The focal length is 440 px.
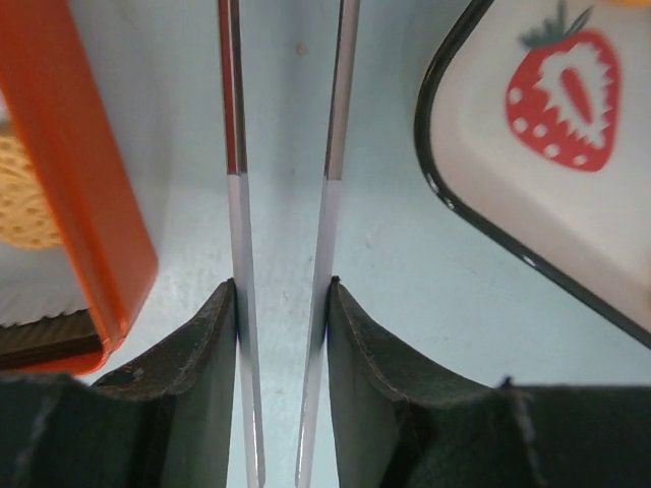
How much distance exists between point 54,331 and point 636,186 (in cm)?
24.8

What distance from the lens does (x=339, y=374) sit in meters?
0.114

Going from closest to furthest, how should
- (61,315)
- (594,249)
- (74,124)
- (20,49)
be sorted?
(20,49) → (74,124) → (61,315) → (594,249)

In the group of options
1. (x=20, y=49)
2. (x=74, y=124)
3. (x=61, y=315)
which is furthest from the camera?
(x=61, y=315)

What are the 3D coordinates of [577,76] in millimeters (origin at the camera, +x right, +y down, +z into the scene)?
(98, -66, 179)

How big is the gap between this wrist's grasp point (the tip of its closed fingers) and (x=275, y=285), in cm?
5.4

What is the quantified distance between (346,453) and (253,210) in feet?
0.366

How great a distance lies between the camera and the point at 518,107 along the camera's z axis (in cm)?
18.1

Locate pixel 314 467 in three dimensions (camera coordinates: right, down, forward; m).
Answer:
(-0.006, 0.127, 0.248)

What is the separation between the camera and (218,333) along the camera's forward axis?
0.321 feet

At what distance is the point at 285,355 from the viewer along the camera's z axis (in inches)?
8.56

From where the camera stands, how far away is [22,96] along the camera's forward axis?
0.356 ft

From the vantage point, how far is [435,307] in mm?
218

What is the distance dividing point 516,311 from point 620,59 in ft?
0.382

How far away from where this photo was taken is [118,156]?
0.168 m

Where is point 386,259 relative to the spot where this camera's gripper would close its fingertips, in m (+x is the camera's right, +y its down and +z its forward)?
(0.042, -0.010, 0.055)

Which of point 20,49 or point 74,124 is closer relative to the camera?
point 20,49

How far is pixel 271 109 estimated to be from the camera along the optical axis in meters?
0.172

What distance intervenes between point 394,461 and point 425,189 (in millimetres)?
147

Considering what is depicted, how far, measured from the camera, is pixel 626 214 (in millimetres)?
207

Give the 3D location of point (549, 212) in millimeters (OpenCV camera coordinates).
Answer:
(99, -14, 202)

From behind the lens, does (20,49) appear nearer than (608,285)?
Yes

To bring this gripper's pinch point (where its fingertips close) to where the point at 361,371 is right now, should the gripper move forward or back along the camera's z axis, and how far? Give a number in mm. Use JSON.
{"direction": "back", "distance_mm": 65}

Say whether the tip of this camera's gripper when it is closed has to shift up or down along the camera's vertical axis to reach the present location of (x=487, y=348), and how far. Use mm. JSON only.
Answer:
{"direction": "down", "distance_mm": 36}

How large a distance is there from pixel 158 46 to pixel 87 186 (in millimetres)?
62

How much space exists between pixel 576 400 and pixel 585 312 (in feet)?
0.743
